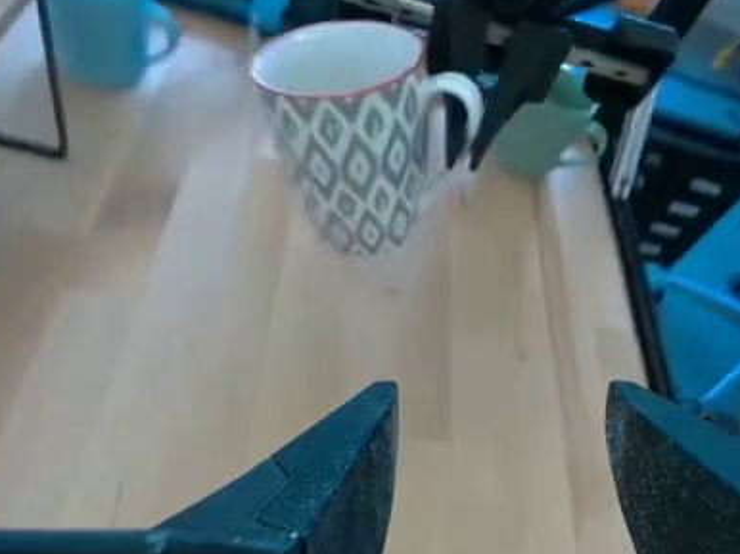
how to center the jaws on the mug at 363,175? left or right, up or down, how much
4.7 cm to the left, 1.1 cm up
